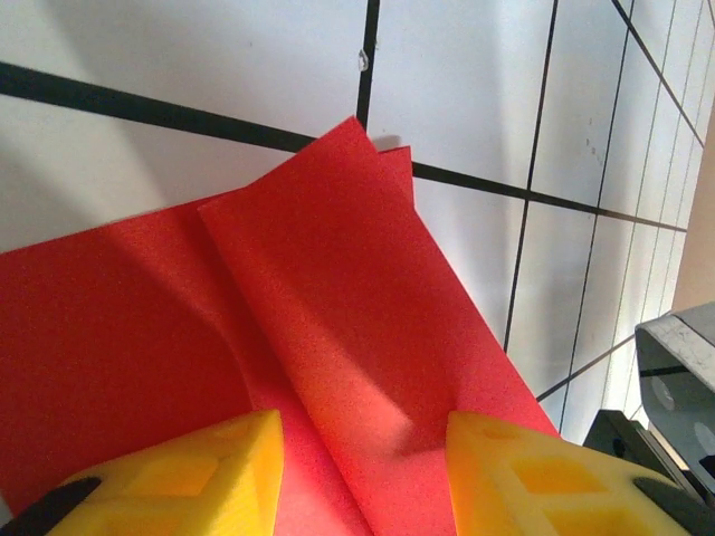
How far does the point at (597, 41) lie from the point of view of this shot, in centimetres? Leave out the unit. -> 20.4
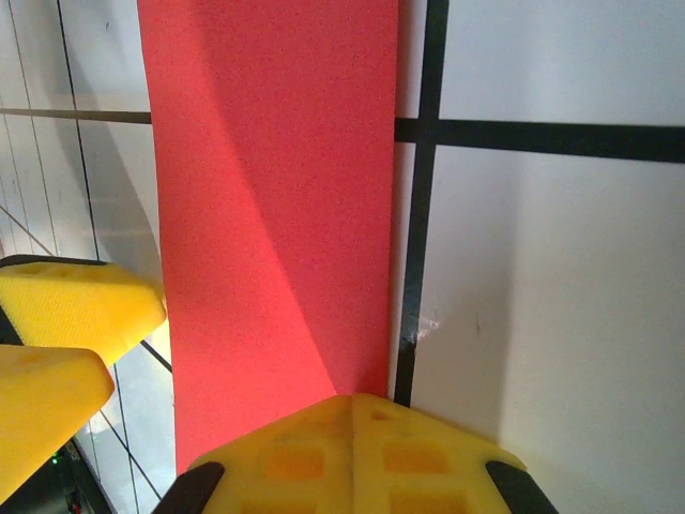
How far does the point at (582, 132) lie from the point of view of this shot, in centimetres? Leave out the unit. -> 5.2
